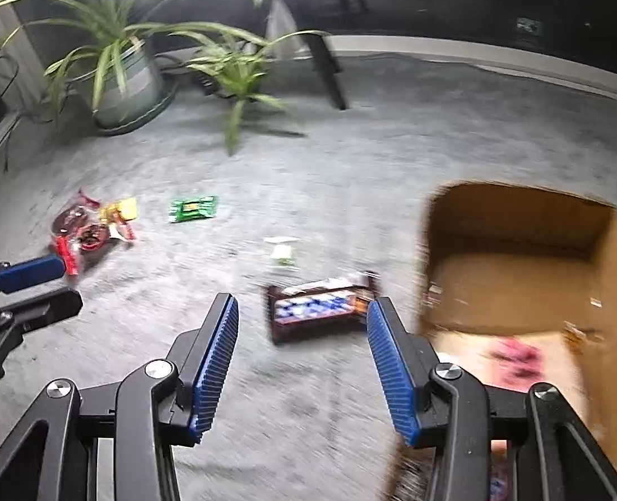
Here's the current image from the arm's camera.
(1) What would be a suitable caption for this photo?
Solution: A robot gripper reaches toward wrapped snacks beside an open cardboard box.
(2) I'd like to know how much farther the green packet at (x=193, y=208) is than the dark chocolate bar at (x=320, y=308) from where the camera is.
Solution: 9.0cm
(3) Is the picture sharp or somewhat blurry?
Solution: Somewhat blurry.
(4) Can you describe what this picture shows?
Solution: Black gripper fingers with blue ridged pads are above a grey surface with several wrapped snacks, an open cardboard box on the right and a potted plant with long green leaves at the back.
